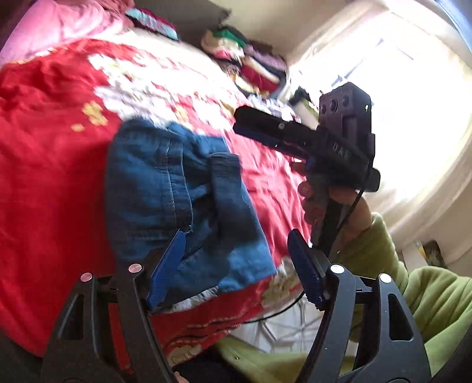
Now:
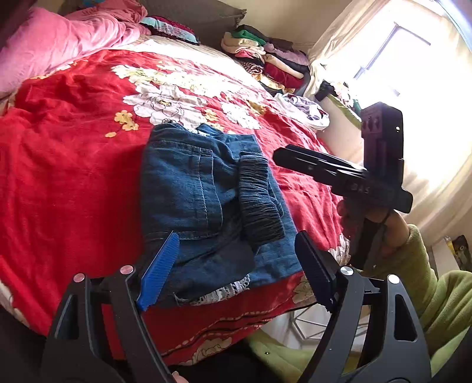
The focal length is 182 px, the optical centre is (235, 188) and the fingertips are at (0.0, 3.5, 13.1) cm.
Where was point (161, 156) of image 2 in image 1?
[128, 149]
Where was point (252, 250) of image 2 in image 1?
[224, 253]
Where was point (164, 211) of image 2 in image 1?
[131, 208]
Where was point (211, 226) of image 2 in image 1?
[180, 223]
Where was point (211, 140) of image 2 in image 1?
[180, 136]
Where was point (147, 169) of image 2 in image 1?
[114, 163]
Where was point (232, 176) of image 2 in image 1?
[203, 171]
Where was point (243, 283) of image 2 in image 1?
[211, 291]
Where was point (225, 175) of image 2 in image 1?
[196, 170]
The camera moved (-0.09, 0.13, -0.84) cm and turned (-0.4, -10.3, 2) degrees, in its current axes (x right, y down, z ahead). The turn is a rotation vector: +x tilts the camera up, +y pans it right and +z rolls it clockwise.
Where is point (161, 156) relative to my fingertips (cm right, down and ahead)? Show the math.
In image 1: (128, 149)
Lens distortion: too large to triangulate
Depth ≈ 16.0 cm
Right of the camera ≈ -7.0 cm
Down from the camera ≈ -3.0 cm
Offset = (right, down, depth) - fingertips = (-7.0, -3.0, 16.0) - (0.0, 3.5, 13.1) = (-7.0, -6.5, 2.9) cm
Between the fingers? no
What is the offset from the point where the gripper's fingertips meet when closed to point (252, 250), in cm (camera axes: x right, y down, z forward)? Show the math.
In image 1: (224, 253)
Lens distortion: small
With the camera's turn undone = (224, 253) rotated by (0.4, 10.3, -2) degrees = (259, 252)
Parallax in x = 259 - 252 = 7 px, too small to triangulate
Depth ≈ 14.7 cm
Right of the camera ≈ 1.4 cm
Down from the camera ≈ 5.3 cm
Offset = (right, down, depth) - fingertips = (1.4, 5.3, 14.7) - (0.0, 3.5, 13.1) = (1.4, 1.8, 1.6) cm
Between the fingers? no
